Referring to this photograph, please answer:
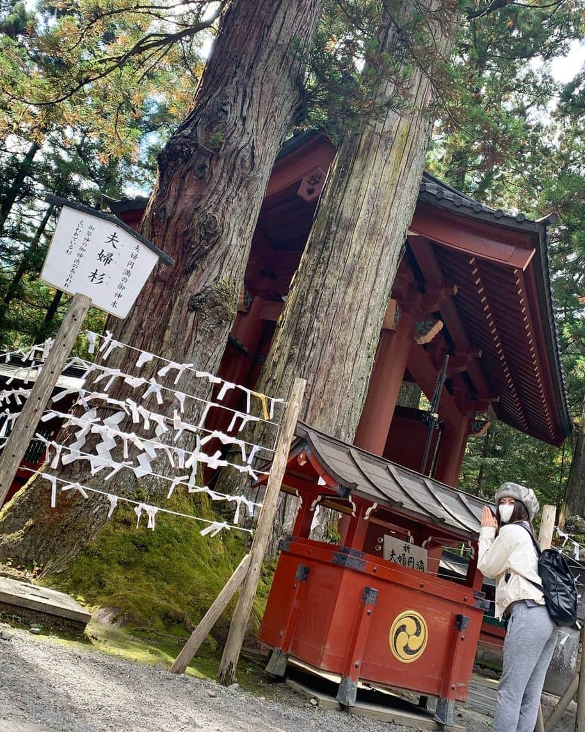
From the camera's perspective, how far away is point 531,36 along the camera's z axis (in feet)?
34.3

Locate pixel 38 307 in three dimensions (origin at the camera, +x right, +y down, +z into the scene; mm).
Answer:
(-6874, -1588, 17716)

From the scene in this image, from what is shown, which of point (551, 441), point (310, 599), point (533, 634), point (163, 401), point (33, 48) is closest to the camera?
point (533, 634)

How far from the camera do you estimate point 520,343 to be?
8829 mm

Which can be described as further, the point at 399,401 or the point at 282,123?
the point at 399,401

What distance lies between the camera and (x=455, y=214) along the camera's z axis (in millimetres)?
7241

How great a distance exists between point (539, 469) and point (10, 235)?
16.0 metres

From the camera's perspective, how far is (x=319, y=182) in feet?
27.0

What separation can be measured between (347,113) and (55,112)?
3.63 metres

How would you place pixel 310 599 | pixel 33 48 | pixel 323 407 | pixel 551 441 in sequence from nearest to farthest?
1. pixel 310 599
2. pixel 323 407
3. pixel 33 48
4. pixel 551 441

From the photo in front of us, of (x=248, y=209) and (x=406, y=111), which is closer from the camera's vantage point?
(x=248, y=209)

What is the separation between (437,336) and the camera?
10494mm

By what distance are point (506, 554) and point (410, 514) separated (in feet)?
2.13

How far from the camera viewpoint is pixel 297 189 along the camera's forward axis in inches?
333

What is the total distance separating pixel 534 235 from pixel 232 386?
3.81 meters

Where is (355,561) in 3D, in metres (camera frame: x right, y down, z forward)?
(0.40, 1.25, 4.18)

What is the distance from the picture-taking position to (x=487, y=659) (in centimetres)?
1336

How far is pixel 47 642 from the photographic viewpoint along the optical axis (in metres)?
3.67

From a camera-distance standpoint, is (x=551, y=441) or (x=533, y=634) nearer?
(x=533, y=634)

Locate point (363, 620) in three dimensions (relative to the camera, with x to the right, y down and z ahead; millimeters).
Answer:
(451, 1619, 4175)

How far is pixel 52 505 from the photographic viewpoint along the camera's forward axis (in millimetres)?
3984

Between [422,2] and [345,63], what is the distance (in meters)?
1.97

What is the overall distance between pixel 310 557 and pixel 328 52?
5088 millimetres
